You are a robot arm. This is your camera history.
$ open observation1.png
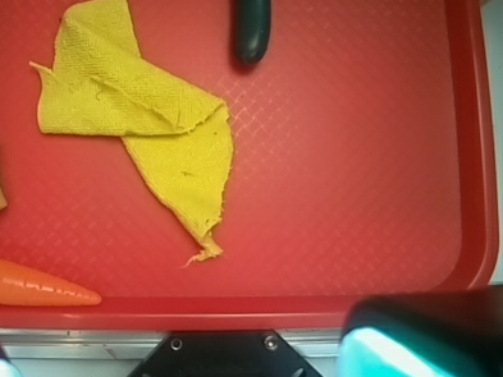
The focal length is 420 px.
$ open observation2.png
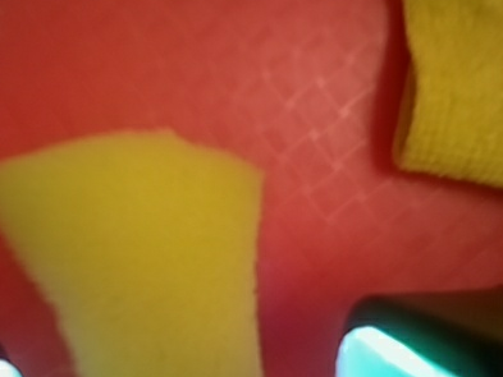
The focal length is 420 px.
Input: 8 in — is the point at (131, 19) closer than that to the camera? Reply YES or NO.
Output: YES.
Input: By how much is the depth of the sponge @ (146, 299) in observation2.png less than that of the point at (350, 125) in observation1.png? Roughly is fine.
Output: 9 in.
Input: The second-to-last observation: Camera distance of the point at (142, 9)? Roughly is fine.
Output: 12 in.
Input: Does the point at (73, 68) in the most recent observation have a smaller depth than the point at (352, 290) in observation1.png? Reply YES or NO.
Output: YES.
